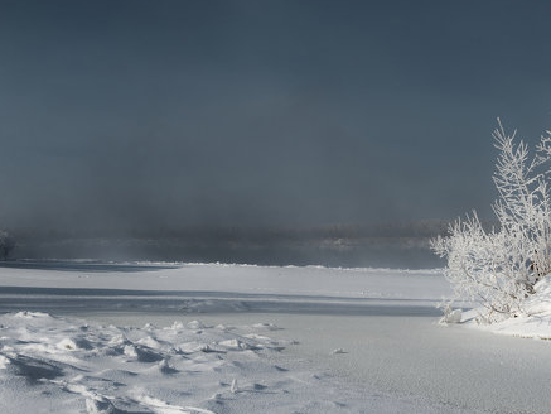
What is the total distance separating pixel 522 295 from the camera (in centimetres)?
700

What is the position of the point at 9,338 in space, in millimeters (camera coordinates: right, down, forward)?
(-1728, 860, 4608)

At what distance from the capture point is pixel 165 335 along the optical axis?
5301 millimetres

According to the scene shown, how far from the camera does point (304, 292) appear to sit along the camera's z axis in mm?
12511

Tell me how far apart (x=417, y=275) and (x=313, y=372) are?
15232mm

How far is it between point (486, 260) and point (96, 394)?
4915mm

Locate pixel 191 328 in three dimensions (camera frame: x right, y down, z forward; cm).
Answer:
(-68, 96, 581)

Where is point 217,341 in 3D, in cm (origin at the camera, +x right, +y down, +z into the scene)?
(-41, 93, 508)

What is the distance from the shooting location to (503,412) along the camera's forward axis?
3166 millimetres

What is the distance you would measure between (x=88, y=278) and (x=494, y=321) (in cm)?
995

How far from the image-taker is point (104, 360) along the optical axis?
3.95 m

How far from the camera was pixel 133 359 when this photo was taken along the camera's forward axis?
4047 mm

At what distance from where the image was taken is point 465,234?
289 inches

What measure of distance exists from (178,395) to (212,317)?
180 inches

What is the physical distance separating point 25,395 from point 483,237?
5.16 metres

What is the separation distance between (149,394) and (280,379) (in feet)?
2.69

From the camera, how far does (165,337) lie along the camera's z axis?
5.14 m

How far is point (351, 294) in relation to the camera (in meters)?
12.3
